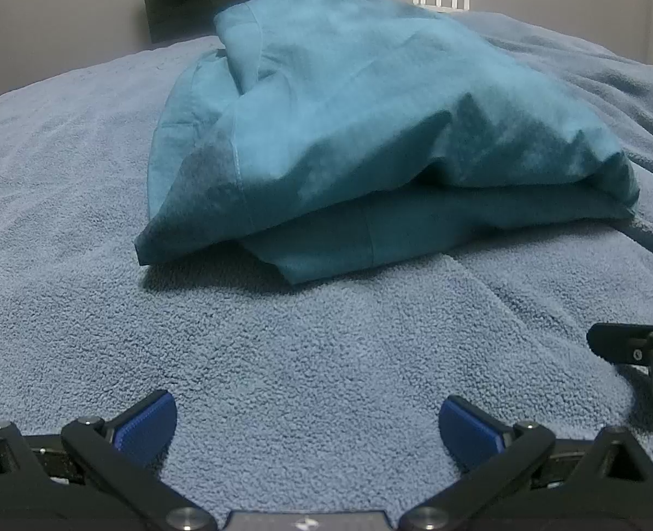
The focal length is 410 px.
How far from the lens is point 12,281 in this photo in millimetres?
192

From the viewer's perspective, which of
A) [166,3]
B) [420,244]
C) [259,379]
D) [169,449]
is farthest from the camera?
[166,3]

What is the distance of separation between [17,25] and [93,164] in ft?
7.225

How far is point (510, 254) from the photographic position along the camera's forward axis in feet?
0.676

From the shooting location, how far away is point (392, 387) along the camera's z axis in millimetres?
149

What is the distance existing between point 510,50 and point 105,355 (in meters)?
0.804

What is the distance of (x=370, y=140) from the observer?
0.172 meters

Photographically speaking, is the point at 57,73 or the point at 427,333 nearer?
the point at 427,333

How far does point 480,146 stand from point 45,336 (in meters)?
0.240

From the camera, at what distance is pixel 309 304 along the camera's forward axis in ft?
0.610

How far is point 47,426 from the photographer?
124 mm

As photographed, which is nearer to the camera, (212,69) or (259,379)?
(259,379)

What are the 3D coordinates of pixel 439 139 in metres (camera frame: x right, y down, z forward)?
(0.055, -0.061, 0.182)

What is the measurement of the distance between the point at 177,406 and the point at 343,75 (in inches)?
8.71

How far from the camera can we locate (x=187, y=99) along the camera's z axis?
26.0 cm

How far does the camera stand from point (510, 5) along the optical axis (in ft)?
5.388

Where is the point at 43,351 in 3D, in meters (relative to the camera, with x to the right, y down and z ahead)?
(-0.136, 0.039, 0.157)

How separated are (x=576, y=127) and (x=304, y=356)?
21.1 cm

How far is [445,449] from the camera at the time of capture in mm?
126

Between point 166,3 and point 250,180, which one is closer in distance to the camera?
point 250,180

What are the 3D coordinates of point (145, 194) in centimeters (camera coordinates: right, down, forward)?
(-13.1, -5.4, 27.2)

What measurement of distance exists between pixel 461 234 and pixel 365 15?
0.261 metres

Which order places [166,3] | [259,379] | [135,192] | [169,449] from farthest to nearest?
[166,3] > [135,192] > [259,379] > [169,449]
